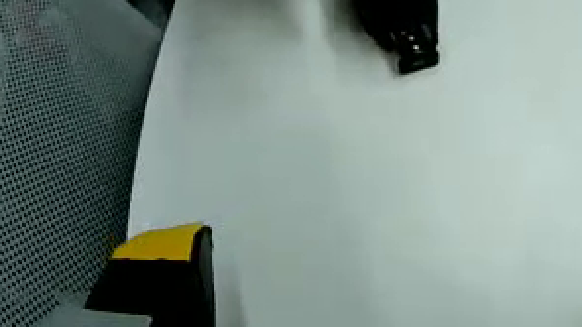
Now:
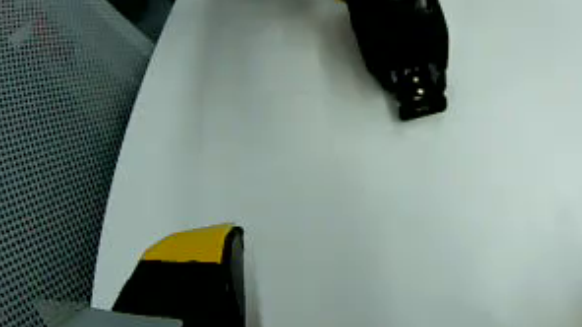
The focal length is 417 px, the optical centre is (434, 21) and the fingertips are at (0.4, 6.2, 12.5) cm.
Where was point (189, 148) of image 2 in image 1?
[204, 132]
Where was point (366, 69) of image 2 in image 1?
[367, 35]
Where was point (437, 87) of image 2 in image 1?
[431, 44]
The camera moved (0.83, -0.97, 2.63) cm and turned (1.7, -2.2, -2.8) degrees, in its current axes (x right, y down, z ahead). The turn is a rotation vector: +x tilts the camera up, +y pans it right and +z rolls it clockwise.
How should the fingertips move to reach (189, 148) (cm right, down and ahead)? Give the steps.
Match in image 1: (204, 132)
Lens distortion: too large to triangulate
Depth ≈ 21.0 cm
Right of the camera ≈ -14.6 cm
Down from the camera ≈ 7.6 cm
From the fingertips = (right, down, depth) - fingertips = (-14.6, 7.6, 21.0) - (0.4, 6.2, 12.5) = (-15.0, 1.4, 8.5) cm
Between the fingers? no
